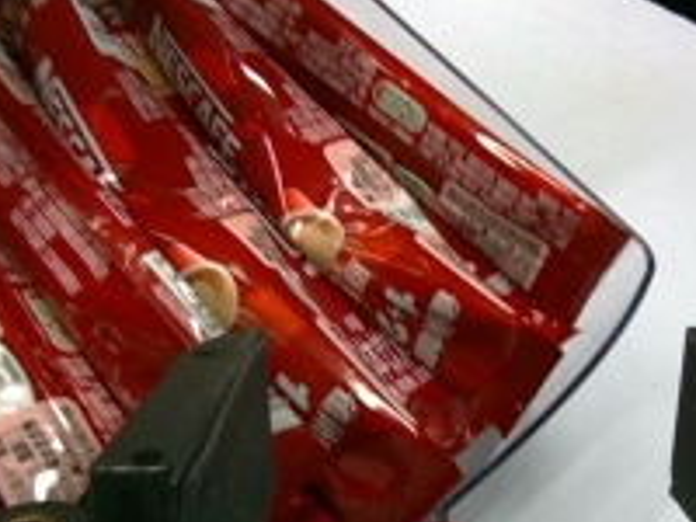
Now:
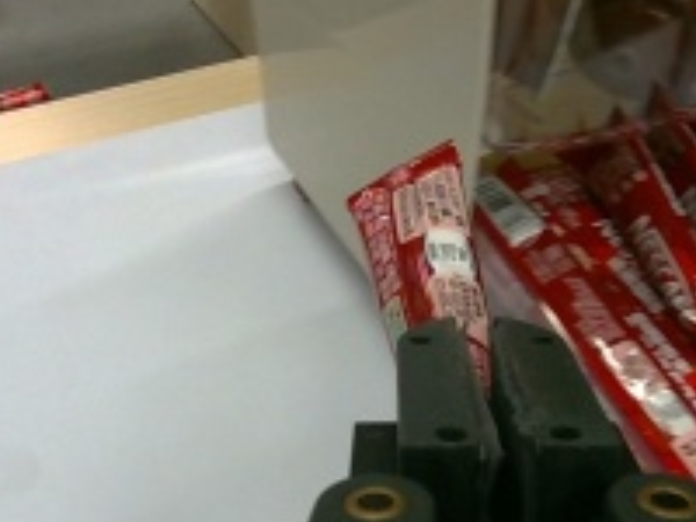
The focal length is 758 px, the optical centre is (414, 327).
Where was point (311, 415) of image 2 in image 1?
out of view
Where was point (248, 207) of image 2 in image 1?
out of view
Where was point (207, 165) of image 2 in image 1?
out of view
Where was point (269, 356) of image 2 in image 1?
out of view
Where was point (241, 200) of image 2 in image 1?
out of view
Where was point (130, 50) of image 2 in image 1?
out of view
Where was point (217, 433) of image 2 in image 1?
out of view
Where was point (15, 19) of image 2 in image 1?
out of view
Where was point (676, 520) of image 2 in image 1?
on the gripper
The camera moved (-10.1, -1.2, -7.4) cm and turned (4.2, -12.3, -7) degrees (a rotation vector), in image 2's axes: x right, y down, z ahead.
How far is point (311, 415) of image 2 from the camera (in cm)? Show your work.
Same point in image 1: out of view, so can't triangulate
Depth: about 25.8 cm
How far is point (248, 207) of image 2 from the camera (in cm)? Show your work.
Same point in image 1: out of view, so can't triangulate
Depth: about 33.9 cm
